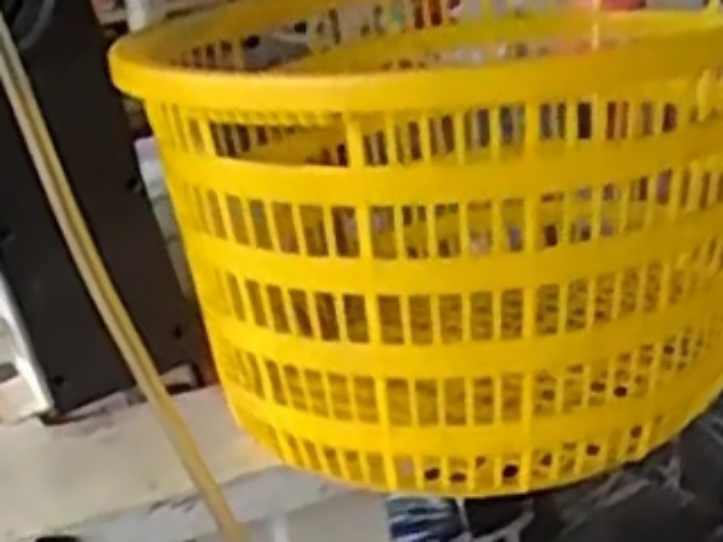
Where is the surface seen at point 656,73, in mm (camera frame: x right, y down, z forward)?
(172, -115, 813)

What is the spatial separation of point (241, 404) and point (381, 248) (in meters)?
0.243

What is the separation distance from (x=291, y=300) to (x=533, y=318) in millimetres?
152

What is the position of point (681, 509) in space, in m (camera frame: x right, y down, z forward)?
(0.455, 0.340, 1.937)

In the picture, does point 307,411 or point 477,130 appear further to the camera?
point 307,411

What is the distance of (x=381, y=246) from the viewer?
807 millimetres

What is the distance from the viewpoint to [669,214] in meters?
0.847

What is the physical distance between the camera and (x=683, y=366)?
923 millimetres

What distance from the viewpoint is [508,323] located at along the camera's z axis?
32.43 inches

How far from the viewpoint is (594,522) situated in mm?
1863

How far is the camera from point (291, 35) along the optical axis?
1.213m

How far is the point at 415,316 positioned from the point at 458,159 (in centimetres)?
10.3

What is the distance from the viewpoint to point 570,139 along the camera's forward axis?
80.0 centimetres

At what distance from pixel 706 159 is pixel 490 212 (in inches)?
5.85

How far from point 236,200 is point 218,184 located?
18 mm

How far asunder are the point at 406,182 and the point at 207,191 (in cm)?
15.5

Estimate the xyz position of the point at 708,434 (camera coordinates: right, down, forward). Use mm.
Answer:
(550, 260, 2169)

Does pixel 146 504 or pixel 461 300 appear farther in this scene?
pixel 146 504

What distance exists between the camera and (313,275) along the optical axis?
0.836 meters

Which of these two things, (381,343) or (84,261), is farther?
(381,343)

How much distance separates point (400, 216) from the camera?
2.612 feet

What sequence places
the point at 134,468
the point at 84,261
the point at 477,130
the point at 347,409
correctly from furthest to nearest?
the point at 134,468 > the point at 347,409 > the point at 477,130 > the point at 84,261

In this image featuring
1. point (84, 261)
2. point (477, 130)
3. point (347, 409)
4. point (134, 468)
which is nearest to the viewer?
point (84, 261)
